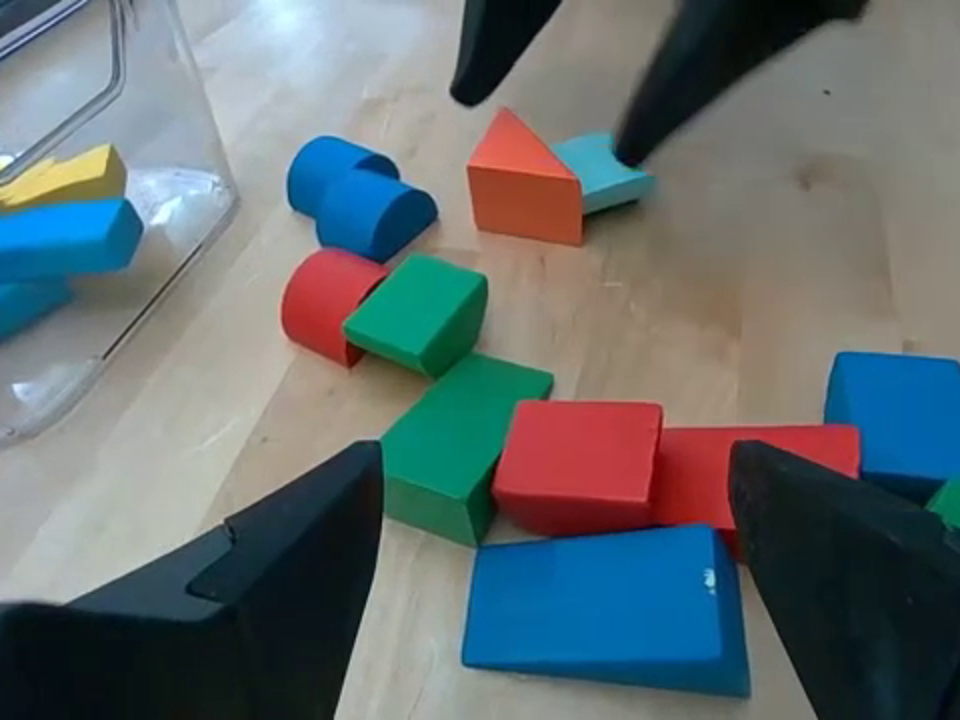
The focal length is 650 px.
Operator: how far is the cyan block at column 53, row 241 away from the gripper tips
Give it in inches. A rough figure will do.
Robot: 8 inches
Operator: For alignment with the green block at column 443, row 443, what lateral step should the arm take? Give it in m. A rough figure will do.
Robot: left: 0.02 metres
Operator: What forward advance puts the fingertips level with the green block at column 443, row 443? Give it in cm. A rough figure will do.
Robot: 5 centimetres
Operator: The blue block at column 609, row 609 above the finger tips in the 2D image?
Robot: no
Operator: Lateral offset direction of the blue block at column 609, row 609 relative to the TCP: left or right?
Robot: right
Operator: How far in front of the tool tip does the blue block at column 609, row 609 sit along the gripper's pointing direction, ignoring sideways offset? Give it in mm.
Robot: 15 millimetres
